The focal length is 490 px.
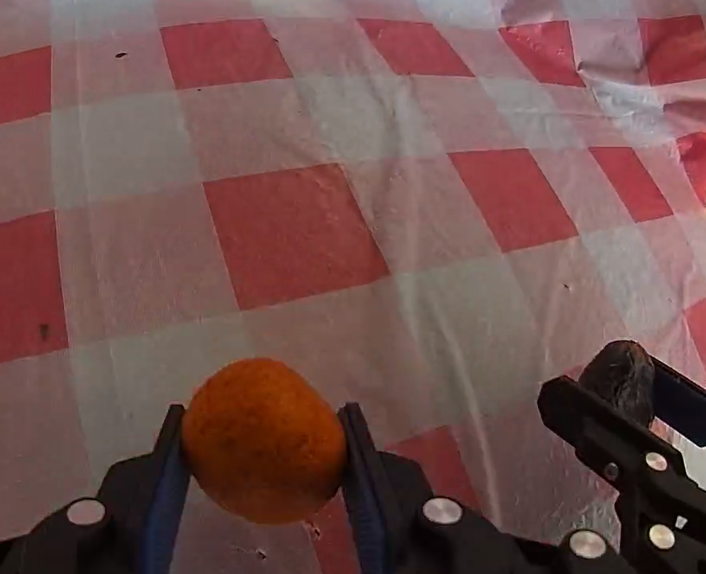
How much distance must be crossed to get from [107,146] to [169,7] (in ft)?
0.368

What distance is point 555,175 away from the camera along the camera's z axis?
245 millimetres

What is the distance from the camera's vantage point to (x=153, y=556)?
0.224 feet

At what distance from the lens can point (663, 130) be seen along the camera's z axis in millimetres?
308

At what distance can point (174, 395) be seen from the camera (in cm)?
14.0

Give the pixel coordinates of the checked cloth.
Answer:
(269,92)

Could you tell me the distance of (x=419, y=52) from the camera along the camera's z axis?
264 millimetres

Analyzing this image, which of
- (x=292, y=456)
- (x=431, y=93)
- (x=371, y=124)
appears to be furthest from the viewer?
(x=431, y=93)

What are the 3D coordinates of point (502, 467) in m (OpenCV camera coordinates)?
(0.054, 0.062, 0.161)

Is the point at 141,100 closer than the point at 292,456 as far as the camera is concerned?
No

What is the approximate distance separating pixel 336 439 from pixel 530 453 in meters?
0.099

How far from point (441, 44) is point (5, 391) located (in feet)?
0.948

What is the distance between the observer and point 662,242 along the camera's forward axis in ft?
0.836

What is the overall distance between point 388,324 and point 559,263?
0.096 m

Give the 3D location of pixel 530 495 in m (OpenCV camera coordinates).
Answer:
(0.066, 0.073, 0.159)

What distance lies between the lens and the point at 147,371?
14.1 cm

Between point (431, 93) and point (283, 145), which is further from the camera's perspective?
point (431, 93)

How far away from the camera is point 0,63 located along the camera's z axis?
0.181m
